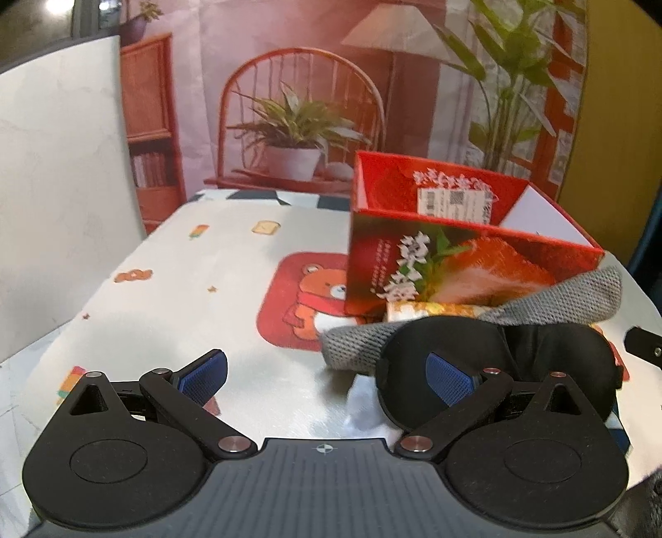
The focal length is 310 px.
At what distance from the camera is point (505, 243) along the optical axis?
0.264m

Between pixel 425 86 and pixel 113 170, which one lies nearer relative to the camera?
pixel 425 86

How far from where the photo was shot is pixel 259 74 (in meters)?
0.607

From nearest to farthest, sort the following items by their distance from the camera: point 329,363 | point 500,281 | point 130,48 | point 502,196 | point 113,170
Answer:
point 329,363 → point 500,281 → point 502,196 → point 130,48 → point 113,170

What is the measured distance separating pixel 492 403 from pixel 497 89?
750 millimetres

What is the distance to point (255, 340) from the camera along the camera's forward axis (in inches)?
12.62

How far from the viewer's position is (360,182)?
0.381 meters

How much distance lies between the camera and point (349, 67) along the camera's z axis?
1.888 feet

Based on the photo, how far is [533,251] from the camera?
0.265 m

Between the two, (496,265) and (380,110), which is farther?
(380,110)

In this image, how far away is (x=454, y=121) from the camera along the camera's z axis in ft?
2.015

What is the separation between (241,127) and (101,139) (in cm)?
57.7

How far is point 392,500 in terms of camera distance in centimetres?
4.3

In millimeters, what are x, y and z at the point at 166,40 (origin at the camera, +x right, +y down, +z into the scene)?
(-412, -618, 547)

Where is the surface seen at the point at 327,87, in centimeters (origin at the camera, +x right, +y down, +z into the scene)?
(0.8, -43.3, 61.1)

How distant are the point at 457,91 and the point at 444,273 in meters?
0.532

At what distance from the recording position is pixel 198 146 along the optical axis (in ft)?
2.430

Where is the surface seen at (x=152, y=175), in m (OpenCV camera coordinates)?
(-0.526, -0.311, 0.804)

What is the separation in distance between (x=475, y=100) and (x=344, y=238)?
476mm

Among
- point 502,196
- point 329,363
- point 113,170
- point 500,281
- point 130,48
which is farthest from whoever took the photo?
point 113,170

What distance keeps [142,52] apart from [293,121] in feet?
1.640

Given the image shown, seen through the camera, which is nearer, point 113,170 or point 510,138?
point 510,138

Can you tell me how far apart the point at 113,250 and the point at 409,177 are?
110.8cm
